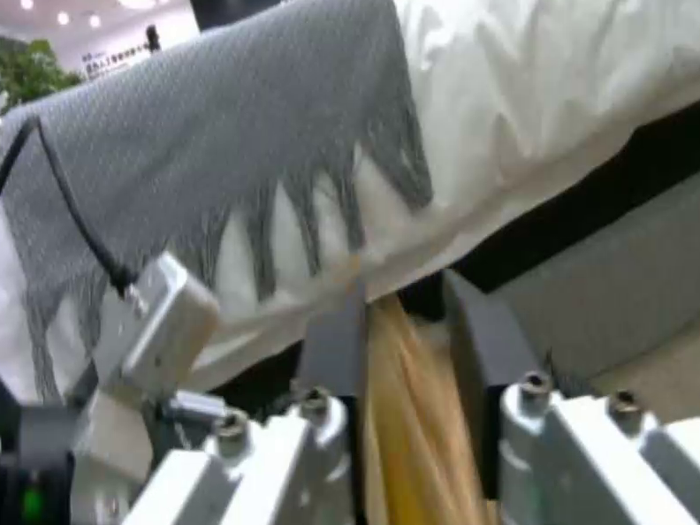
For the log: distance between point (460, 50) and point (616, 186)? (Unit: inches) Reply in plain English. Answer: The real-world distance between point (460, 50) and point (616, 186) is approximately 13.2 inches.
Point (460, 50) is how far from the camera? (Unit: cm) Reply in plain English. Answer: In camera coordinates, point (460, 50) has a depth of 49.5 centimetres.
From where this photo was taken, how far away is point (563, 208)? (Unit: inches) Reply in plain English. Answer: Seen from the camera, point (563, 208) lies at a depth of 24.9 inches.
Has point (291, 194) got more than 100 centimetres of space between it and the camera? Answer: no
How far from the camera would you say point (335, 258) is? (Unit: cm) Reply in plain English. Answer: Point (335, 258) is at a depth of 51.0 centimetres.
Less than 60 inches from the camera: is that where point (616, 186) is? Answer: yes
